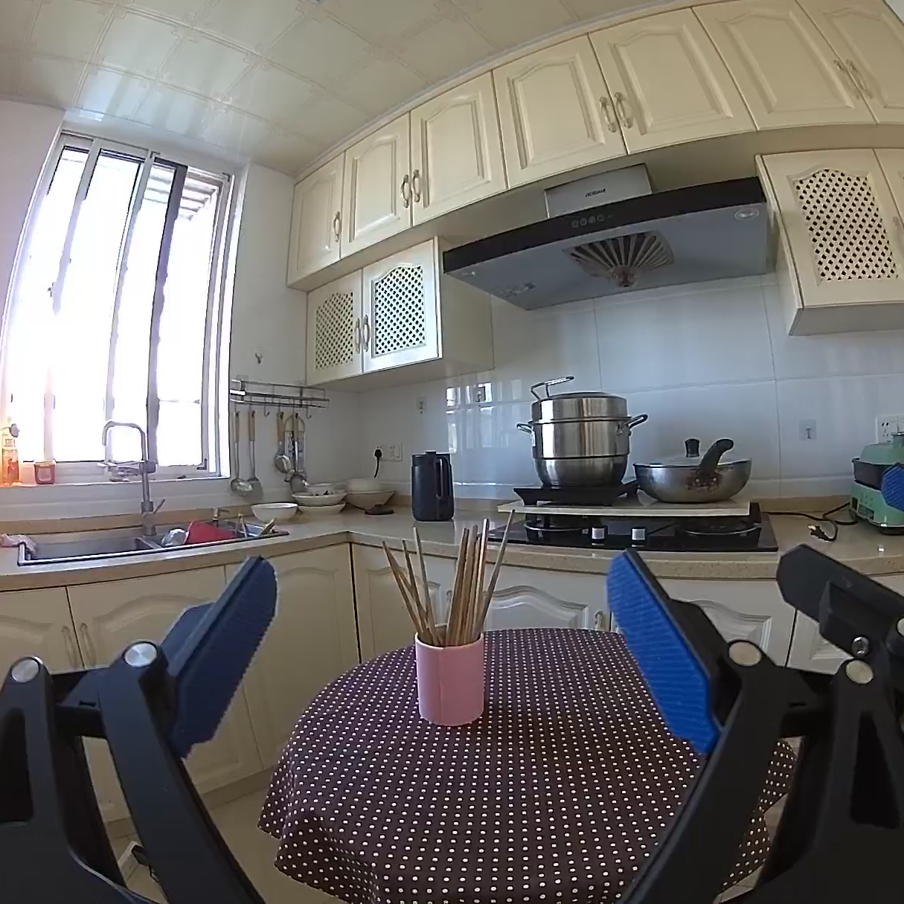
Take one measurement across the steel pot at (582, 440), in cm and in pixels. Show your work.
True span ≈ 27.2 cm
Opposite edges: (556, 488), (593, 391)
Span in the image = √((593 − 556)² + (488 − 391)²) = 104 px
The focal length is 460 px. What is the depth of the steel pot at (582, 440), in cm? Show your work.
Distance from the camera = focal length × true span ÷ span in the image = 460 × 27.2 ÷ 104 = 120.3 cm
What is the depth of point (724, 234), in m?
0.896
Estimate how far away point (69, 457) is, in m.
1.205
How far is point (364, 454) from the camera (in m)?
2.154
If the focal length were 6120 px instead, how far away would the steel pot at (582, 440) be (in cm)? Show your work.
Distance from the camera = focal length × true span ÷ span in the image = 6120 × 27.2 ÷ 104 = 1600.6 cm
